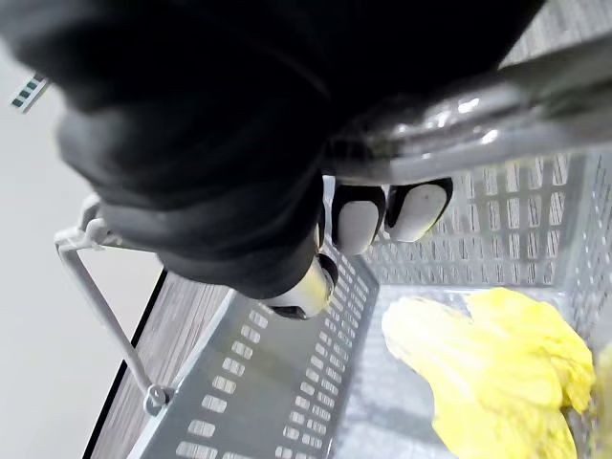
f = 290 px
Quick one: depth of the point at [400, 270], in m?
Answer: 0.37 m
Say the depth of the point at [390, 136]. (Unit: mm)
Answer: 62 mm
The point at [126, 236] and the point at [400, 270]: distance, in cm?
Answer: 35 cm
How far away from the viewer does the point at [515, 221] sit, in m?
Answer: 0.26 m
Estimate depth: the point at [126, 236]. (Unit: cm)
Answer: 6 cm
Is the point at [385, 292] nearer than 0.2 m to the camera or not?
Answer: no
